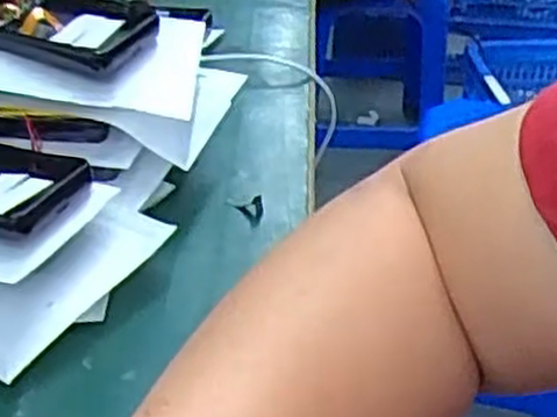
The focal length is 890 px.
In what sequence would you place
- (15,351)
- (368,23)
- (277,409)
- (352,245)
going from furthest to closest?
(368,23) → (15,351) → (352,245) → (277,409)

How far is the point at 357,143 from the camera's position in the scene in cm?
185.5

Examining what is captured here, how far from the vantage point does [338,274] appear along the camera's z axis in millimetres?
301

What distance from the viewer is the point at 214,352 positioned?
28.3 centimetres

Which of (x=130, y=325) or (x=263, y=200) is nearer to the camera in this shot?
(x=130, y=325)

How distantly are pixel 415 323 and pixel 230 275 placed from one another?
219mm

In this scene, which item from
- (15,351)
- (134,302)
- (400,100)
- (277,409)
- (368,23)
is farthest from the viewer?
(400,100)

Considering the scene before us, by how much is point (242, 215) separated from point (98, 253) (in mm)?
107

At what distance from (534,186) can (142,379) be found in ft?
0.771

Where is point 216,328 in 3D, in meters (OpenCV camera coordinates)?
(-0.020, 0.040, 0.293)

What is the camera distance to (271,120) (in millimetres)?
650

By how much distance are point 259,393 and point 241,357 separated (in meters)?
0.016

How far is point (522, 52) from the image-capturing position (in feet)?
5.698

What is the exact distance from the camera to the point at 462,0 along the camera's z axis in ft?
6.946

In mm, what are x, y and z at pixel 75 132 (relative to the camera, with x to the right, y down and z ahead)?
(-124, -46, 538)

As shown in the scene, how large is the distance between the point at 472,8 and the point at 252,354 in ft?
6.427

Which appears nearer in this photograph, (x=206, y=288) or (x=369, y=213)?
(x=369, y=213)

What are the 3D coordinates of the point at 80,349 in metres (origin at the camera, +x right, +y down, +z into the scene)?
(-0.100, 0.071, 0.439)

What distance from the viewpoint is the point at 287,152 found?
0.606 m

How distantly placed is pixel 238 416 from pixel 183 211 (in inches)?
11.50

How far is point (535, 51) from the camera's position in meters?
1.758

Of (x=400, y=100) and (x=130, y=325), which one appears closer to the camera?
(x=130, y=325)

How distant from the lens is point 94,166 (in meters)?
0.530
